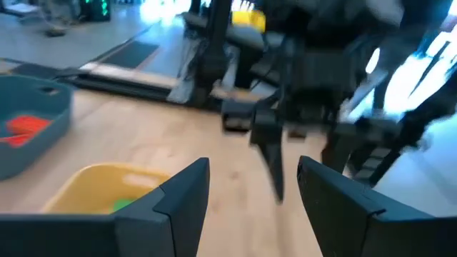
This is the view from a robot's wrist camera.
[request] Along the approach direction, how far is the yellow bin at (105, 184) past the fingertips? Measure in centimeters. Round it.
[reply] About 17 centimeters.
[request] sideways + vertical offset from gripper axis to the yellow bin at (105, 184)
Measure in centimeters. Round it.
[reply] 18 centimeters left, 12 centimeters down.
